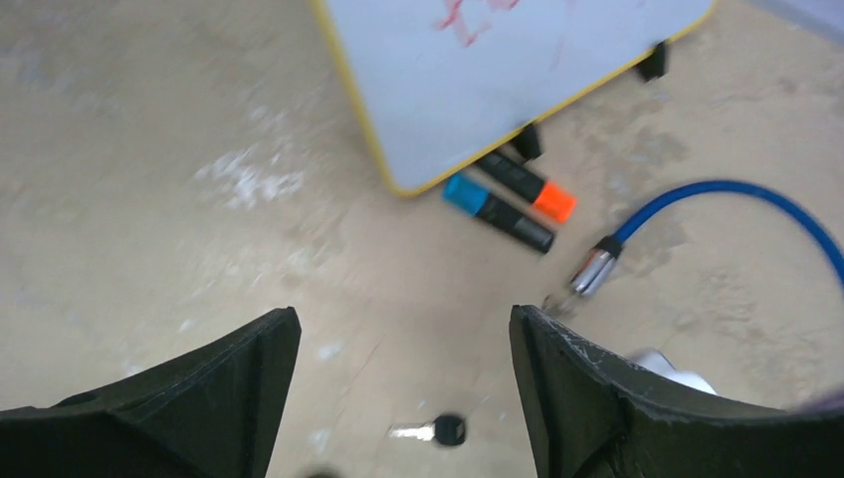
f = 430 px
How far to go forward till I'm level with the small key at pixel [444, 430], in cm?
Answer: The small key at pixel [444, 430]: 4.0 cm.
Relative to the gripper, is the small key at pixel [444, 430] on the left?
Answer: No.
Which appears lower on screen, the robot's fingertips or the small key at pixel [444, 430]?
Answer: In the picture, the small key at pixel [444, 430] appears lower than the robot's fingertips.
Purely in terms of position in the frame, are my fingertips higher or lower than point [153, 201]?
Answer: The fingertips are lower in the frame.
